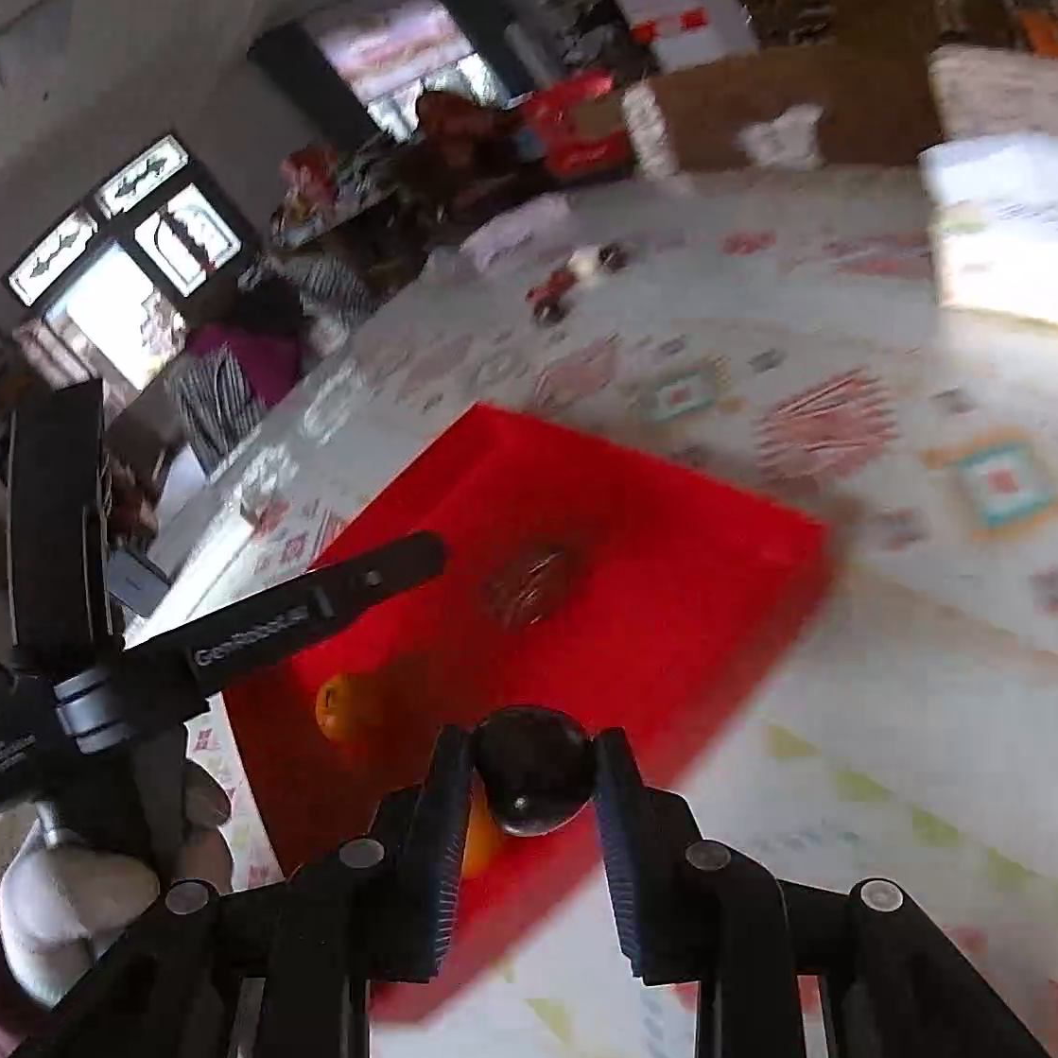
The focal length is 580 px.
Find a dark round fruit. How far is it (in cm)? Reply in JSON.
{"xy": [535, 781], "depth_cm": 10.6}
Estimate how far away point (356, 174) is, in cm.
285.6
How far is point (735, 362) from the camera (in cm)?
30.1
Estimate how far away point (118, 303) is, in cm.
339.9
